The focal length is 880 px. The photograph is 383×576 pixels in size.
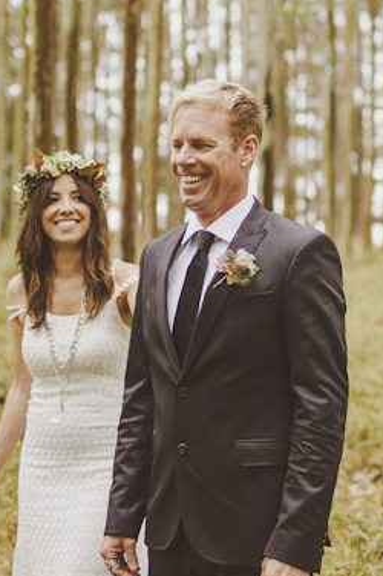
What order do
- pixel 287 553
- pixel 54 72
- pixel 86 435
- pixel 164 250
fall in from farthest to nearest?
1. pixel 54 72
2. pixel 86 435
3. pixel 164 250
4. pixel 287 553

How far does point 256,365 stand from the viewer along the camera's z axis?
2.55 meters

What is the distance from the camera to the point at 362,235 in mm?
23945

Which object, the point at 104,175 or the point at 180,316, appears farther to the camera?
the point at 104,175

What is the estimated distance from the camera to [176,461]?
104 inches

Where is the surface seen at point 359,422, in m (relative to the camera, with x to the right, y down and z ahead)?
(1.48, 1.17, 7.88)

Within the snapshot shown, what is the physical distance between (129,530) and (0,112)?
16789 mm

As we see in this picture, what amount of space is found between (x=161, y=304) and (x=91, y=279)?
3.37ft

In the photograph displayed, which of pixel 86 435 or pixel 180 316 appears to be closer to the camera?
pixel 180 316

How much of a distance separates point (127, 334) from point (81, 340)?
20 cm

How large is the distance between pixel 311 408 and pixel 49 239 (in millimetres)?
1768

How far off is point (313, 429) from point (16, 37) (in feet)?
90.6

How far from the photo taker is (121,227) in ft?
35.4

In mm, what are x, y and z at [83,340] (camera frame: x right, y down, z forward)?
(-438, 210, 3657)

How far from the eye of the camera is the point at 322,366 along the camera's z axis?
8.10 ft

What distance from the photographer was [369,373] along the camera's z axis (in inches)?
389

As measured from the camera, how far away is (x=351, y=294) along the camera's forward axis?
15.8m

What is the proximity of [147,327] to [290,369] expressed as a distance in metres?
0.52

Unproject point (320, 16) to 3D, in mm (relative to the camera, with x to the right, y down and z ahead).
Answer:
(2488, -5223, 16477)

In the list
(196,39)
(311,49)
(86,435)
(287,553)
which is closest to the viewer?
(287,553)

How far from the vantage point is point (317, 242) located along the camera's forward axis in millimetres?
2538

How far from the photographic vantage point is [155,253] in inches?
113

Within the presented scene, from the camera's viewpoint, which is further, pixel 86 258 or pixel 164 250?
pixel 86 258
